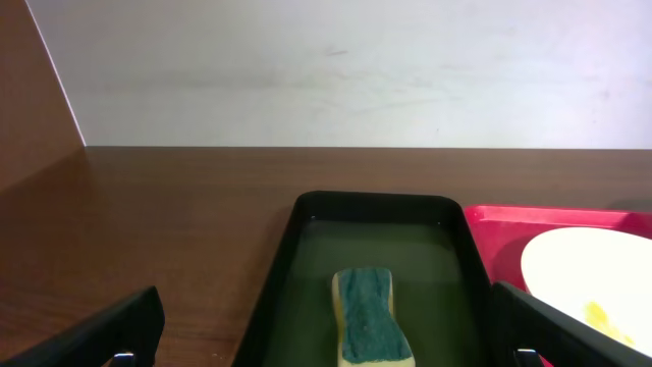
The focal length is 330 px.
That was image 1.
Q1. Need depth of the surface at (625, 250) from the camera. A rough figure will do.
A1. 34cm

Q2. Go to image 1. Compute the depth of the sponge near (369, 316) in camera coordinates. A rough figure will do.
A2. 26cm

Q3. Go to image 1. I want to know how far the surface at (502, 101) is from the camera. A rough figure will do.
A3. 57cm

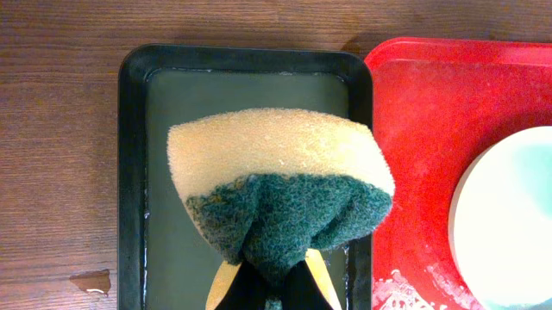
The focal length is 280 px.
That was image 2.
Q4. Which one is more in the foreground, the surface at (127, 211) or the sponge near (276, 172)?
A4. the sponge near (276, 172)

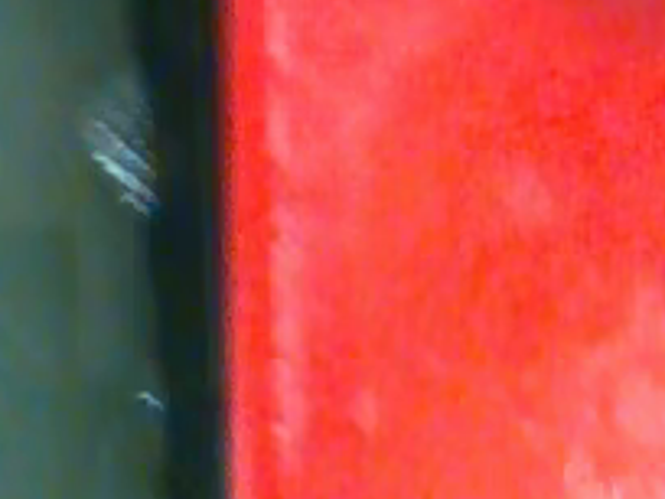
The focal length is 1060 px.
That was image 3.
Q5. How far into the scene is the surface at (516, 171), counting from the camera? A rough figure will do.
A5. 24cm

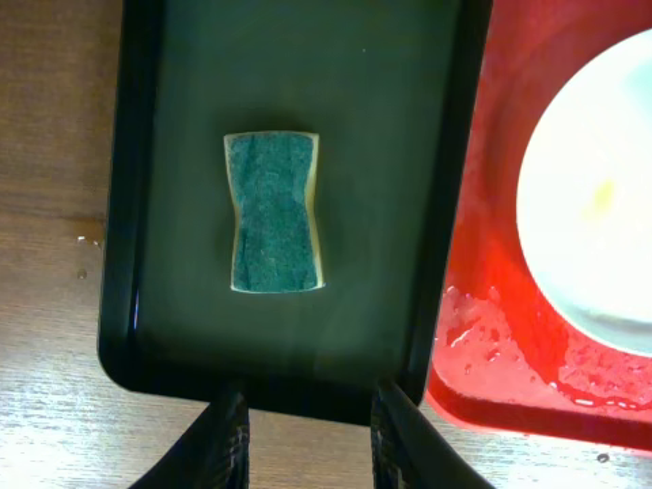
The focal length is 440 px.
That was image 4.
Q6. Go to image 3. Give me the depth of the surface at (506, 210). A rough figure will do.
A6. 24cm

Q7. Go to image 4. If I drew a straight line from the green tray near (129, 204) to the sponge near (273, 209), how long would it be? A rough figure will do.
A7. 9cm

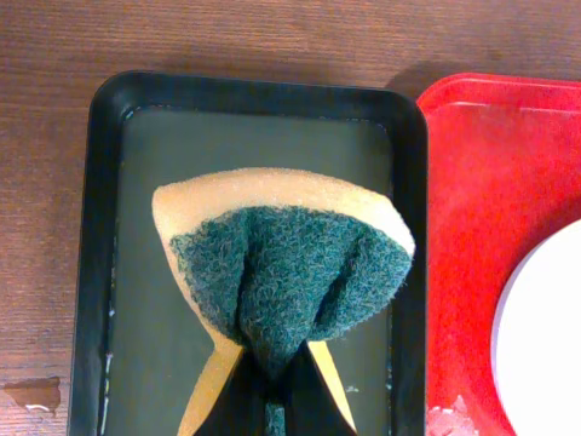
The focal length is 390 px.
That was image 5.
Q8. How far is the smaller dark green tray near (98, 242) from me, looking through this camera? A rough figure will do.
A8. 22cm

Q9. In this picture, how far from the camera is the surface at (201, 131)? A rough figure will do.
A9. 25cm

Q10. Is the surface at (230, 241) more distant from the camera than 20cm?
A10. nope

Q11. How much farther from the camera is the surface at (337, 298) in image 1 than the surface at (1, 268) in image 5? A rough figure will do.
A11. 5cm

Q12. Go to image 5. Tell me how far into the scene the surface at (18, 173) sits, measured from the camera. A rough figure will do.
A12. 24cm

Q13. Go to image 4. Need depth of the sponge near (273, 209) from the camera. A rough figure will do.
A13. 25cm

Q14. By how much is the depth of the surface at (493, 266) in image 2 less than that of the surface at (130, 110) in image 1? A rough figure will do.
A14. 37cm

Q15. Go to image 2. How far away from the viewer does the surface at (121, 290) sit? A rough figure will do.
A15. 20cm

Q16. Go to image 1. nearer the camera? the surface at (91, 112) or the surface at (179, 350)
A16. the surface at (179, 350)

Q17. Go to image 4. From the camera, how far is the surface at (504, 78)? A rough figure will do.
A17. 26cm

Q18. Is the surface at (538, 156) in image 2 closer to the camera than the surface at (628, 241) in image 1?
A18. yep

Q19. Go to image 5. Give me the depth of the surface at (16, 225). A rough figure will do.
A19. 23cm

